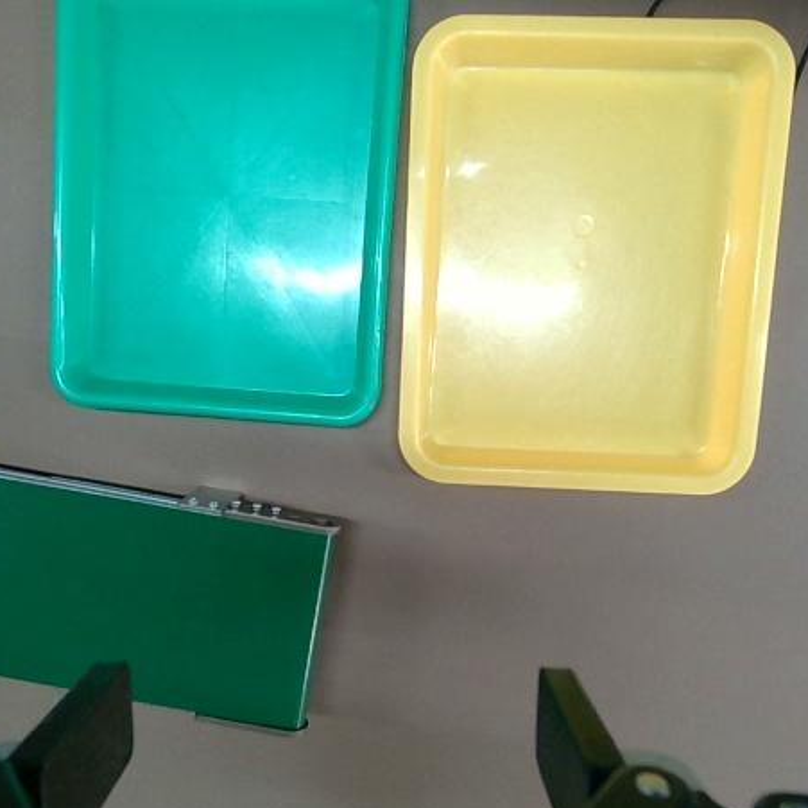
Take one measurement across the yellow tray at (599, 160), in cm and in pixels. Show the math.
True size: about 26.1 cm
Edge pixels: (408, 244), (773, 259)
Apparent size = sqrt((773 - 408)^2 + (259 - 244)^2) = 365 px
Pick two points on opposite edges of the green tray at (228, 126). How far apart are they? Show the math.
True size: about 25.0 cm
Edge pixels: (56, 207), (391, 213)
Apparent size = sqrt((391 - 56)^2 + (213 - 207)^2) = 335 px
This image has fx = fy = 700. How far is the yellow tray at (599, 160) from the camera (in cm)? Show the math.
Depth = focal length * true size / apparent size = 700 * 26.1 / 365 = 50.1 cm
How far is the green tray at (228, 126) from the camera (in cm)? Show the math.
Depth = focal length * true size / apparent size = 700 * 25.0 / 335 = 52.2 cm
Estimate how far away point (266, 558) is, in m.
0.49
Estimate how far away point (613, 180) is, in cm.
51.6
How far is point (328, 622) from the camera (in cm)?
56.9
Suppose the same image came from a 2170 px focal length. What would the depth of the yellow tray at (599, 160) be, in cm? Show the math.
Depth = focal length * true size / apparent size = 2170 * 26.1 / 365 = 155.2 cm
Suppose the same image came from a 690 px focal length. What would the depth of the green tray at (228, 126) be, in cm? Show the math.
Depth = focal length * true size / apparent size = 690 * 25.0 / 335 = 51.5 cm
